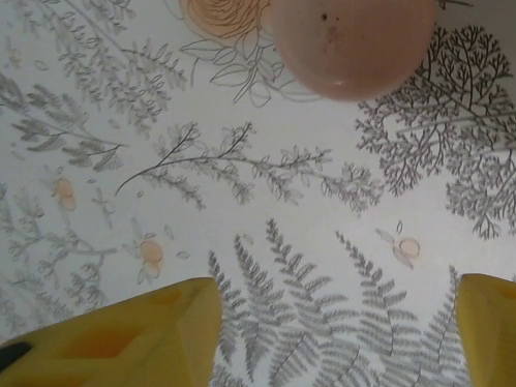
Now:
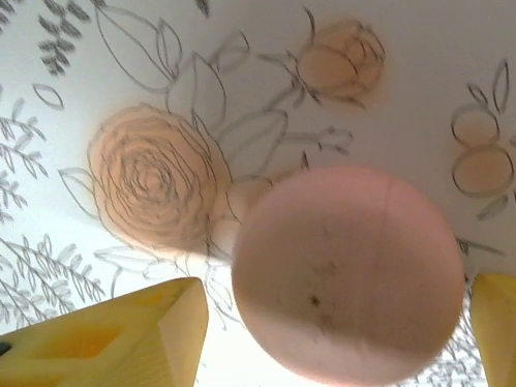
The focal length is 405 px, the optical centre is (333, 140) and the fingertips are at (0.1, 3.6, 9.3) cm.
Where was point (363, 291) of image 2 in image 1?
[356, 2]
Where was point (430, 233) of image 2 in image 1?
out of view
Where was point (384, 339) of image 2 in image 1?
[370, 39]
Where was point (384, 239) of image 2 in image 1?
out of view
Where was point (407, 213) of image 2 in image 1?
out of view
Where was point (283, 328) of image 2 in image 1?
[304, 44]
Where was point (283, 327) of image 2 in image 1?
[304, 44]
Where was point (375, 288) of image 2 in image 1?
out of view
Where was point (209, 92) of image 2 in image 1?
out of view
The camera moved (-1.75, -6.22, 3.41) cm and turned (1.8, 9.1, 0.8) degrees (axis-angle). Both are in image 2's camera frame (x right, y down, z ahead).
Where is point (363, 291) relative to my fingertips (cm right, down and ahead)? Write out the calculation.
In image 1: (356, 2)
Lens distortion: small
Corrected for the turn = (356, 2) rotated by (-1.8, -9.1, -0.8) degrees = (290, 16)
Shift in y = 16 - 291 = -275 px
Pixels from centre = 16 - 140 = -124 px
Depth = (focal length * move down - pixels from centre * move ahead) / shift = (405 * (-6.22) - (-124) * 3.41) / (-275) = (-2519.1 - (-422.84)) / (-275) = -2096.26 / (-275) = 7.6 cm
Right of the camera = (x - centre x) * depth / focal length = (363 - 333) * 7.6 / 405 = 0.6 cm
Down from the camera = (y - centre y) * depth / focal length = (291 - 140) * 7.6 / 405 = 2.8 cm
From the fingertips = (right, down, depth) - fingertips = (0.6, 2.8, 7.6) - (0.1, 3.6, 9.3) = (0.5, -0.8, -1.7) cm
If I closed now, would that point be between the fingertips? maybe
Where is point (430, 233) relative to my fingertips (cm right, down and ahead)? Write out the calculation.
In image 1: out of view, so can't triangulate
Depth ~ 7.6 cm
Right of the camera = (x - centre x) * depth / focal length = (430 - 333) * 7.6 / 405 = 1.8 cm
Down from the camera = (y - centre y) * depth / focal length = (233 - 140) * 7.6 / 405 = 1.7 cm
From the fingertips = (right, down, depth) - fingertips = (1.8, 1.7, 7.6) - (0.1, 3.6, 9.3) = (1.7, -1.9, -1.7) cm
If I closed now, would that point be between the fingertips? no
